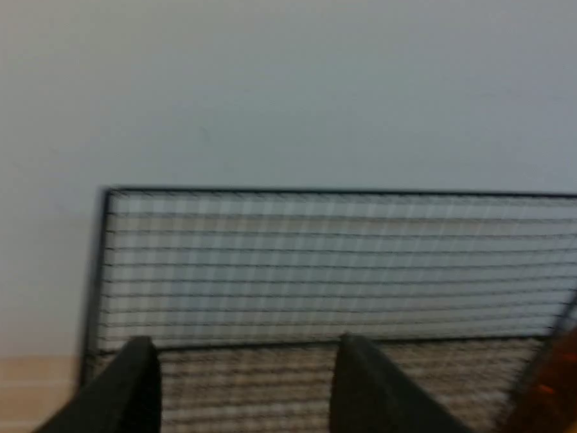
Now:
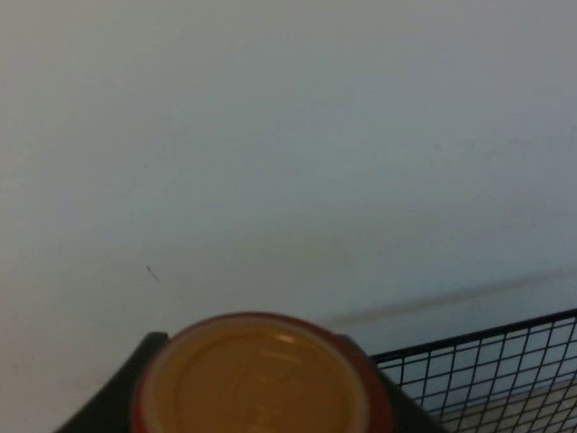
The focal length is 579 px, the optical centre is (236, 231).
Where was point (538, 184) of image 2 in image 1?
[539, 119]
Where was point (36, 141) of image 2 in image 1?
out of view
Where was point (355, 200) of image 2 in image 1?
[394, 92]
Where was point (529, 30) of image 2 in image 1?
out of view
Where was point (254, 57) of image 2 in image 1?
out of view
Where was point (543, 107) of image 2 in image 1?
[554, 48]
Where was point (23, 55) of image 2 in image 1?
out of view
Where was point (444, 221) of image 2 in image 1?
[460, 133]
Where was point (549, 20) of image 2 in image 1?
out of view
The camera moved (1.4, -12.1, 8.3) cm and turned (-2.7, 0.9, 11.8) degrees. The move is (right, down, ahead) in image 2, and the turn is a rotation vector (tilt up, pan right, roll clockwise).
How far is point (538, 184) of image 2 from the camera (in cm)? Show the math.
Same point in image 1: (539, 119)
Lens distortion: small
Corrected for the turn = (539, 119) rotated by (2.7, -0.9, -11.8) degrees = (499, 32)
Shift in y = 32 − 184 = -152 px
Pixels from centre = 32 − 231 = -199 px
Depth = (focal length × move down − pixels from centre × move ahead) ÷ shift = (579 × (-12.1) − (-199) × 8.3) ÷ (-152) = (-7005.9 − (-1651.7)) ÷ (-152) = -5354.2 ÷ (-152) = 35.2 cm
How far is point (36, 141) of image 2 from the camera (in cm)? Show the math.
Same point in image 1: out of view, so can't triangulate
Depth ≈ 25.9 cm
